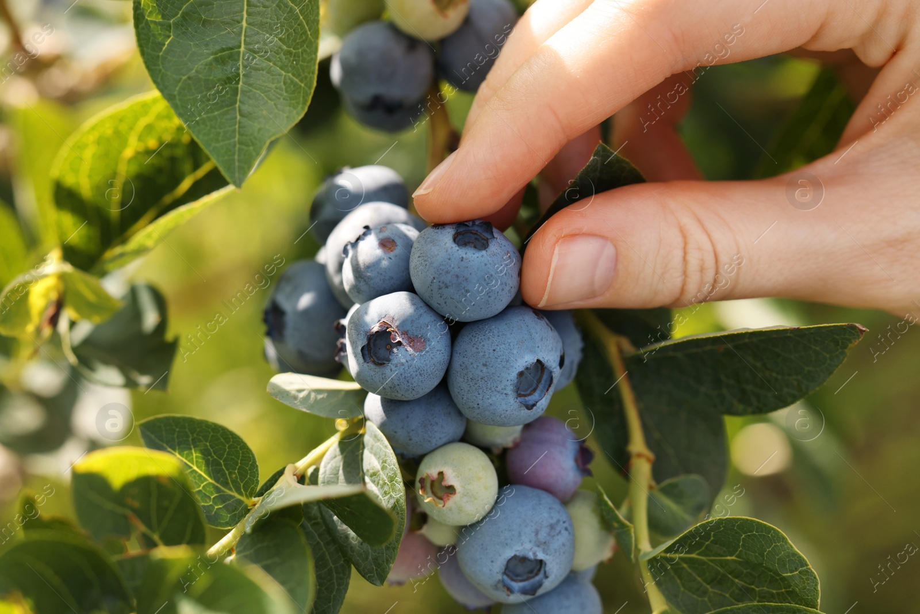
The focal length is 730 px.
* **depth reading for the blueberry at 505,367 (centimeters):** 9.2
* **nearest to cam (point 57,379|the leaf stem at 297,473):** leaf stem at 297,473
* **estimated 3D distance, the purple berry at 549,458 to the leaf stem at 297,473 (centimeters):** 3.6
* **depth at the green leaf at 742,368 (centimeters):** 11.7
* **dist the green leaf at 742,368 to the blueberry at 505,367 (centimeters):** 4.6
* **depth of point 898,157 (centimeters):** 11.7
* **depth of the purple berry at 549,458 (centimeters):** 10.7
